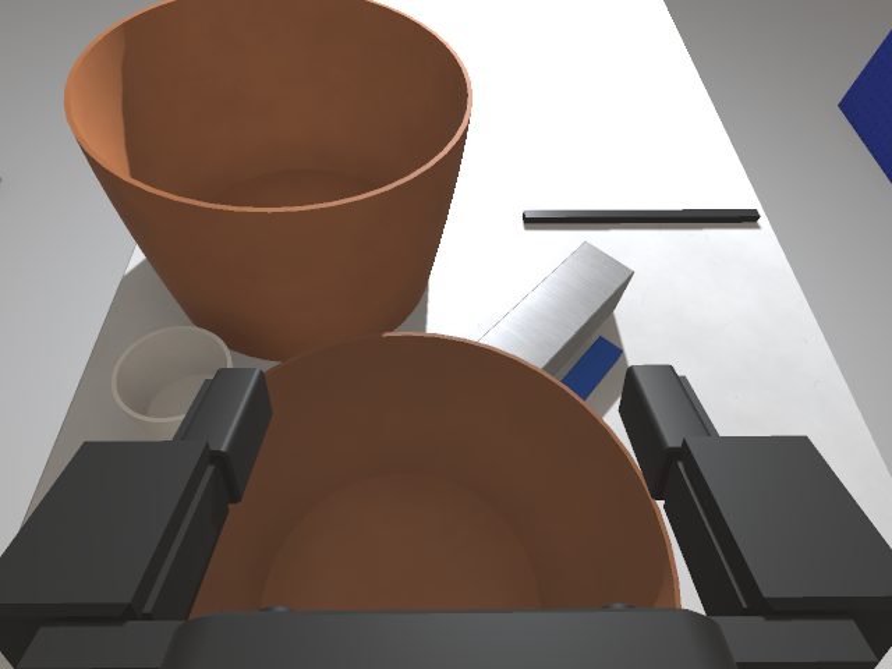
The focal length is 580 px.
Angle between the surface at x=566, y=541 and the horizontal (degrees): 70°
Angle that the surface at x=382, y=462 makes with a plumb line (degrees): 25°
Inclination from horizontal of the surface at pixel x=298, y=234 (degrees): 88°
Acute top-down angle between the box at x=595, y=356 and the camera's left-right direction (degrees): 50°
